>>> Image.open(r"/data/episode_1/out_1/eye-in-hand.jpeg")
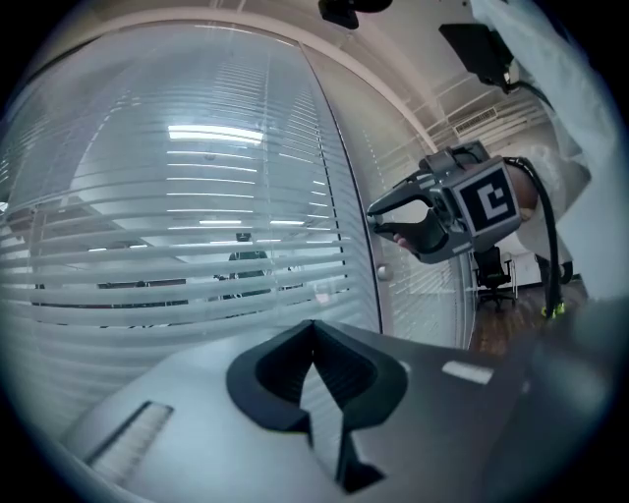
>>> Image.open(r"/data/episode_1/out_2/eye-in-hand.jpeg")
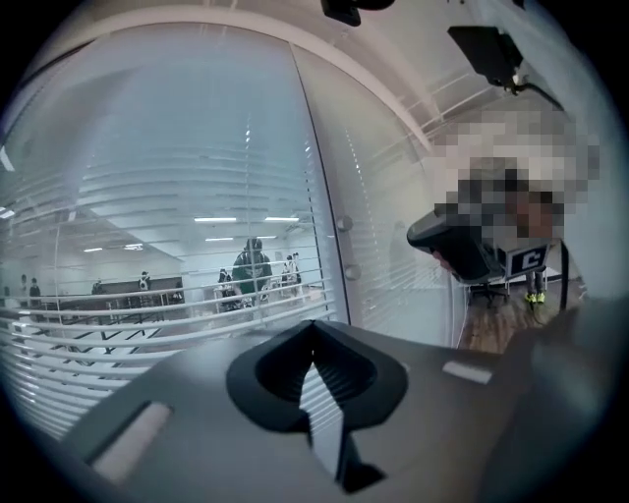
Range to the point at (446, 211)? about 6.1 inches
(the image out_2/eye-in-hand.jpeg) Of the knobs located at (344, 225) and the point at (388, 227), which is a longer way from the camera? the point at (388, 227)
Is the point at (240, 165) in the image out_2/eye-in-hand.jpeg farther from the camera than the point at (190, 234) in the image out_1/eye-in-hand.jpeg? yes
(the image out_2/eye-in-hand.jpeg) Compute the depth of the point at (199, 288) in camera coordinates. about 6.2 inches
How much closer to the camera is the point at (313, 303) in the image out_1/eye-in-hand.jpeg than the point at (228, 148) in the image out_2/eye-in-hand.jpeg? 1.1 inches
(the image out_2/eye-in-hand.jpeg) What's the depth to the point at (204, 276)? about 6.6 inches
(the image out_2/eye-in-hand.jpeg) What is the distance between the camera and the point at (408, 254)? about 17.8 inches
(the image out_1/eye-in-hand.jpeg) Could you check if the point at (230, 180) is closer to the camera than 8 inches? yes
